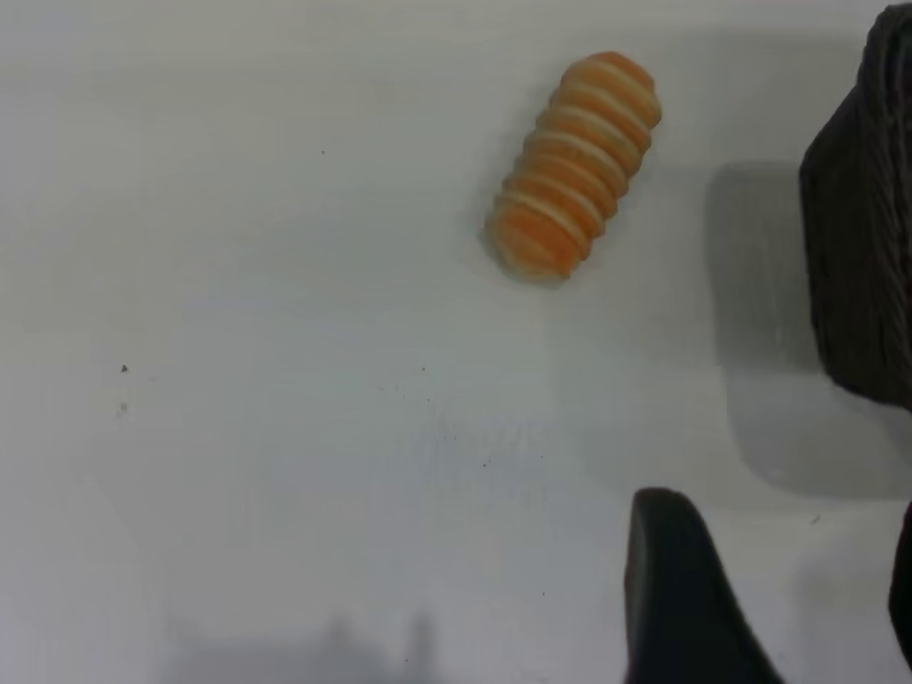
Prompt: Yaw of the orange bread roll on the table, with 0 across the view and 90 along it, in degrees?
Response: 61 degrees

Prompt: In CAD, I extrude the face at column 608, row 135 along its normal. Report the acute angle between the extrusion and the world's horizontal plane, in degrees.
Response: 78 degrees

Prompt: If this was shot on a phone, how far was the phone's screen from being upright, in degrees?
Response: 71 degrees

